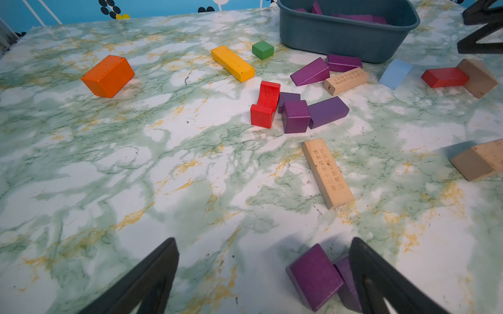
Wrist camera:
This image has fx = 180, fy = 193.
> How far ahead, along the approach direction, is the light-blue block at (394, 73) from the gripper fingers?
Approximately 241 millimetres.
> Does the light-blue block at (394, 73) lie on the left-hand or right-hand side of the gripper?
Right.
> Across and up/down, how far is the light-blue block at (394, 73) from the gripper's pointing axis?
Right: 217 millimetres and up: 59 millimetres.
